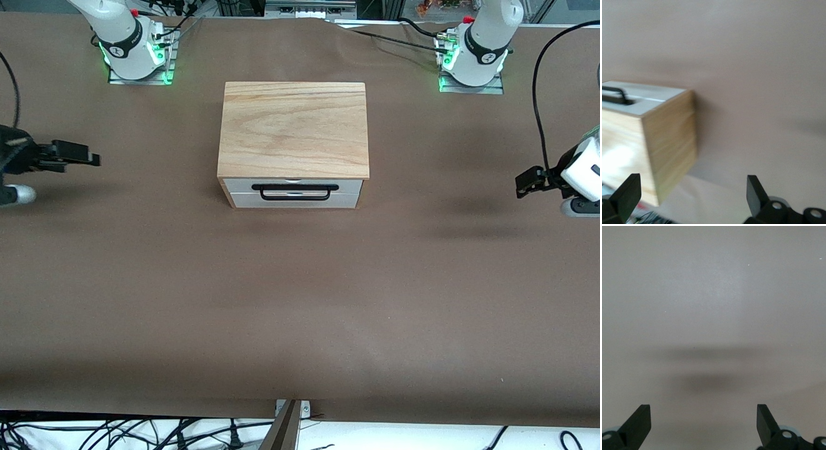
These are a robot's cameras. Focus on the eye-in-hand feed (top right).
What's nearer the fingertips, the handle at pixel (x=604, y=94) or the box at pixel (x=668, y=149)? -> the box
